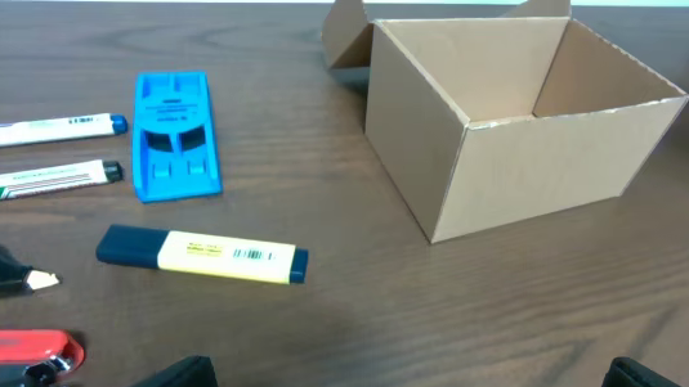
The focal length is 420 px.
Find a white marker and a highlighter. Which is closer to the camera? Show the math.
White marker: pixel (101, 124), depth: about 31.1 cm
Highlighter: pixel (166, 250), depth: about 23.8 cm
Comparison: 23.8 < 31.1
Closer: highlighter
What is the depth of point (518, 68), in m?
0.388
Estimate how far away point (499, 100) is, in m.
0.407
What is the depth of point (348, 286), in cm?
26.1
